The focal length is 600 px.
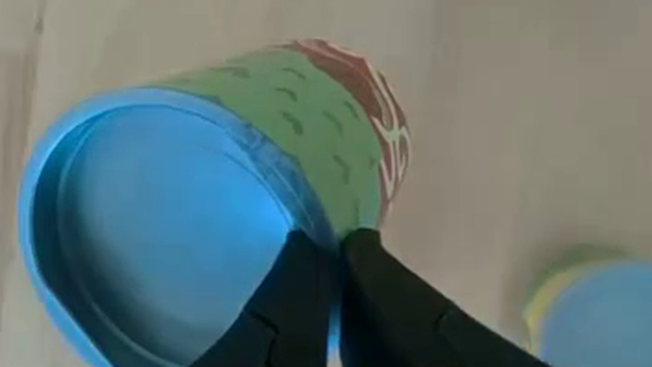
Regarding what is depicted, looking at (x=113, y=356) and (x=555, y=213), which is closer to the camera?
(x=113, y=356)

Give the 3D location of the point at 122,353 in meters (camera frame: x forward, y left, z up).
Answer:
(0.118, 0.041, -0.034)

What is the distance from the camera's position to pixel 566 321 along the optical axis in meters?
0.233

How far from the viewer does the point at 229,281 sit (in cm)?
11.5

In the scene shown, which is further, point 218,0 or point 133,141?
point 218,0

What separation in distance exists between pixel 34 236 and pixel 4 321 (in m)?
0.223

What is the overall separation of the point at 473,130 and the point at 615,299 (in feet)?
0.281

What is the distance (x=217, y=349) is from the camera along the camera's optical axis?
2.47 inches

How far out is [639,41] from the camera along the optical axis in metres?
0.252

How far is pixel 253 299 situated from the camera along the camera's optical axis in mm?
75

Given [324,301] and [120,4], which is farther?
[120,4]

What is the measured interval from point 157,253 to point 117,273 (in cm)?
1.0

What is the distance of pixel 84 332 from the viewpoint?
11.5 cm

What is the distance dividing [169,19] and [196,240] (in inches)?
7.55

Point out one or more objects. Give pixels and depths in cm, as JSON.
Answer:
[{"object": "yellow-green can", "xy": [625, 319], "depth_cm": 23.1}]

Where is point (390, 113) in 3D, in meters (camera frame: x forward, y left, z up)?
(0.144, -0.015, 0.017)

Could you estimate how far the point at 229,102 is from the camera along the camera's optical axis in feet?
0.322

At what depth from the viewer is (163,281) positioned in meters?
0.118
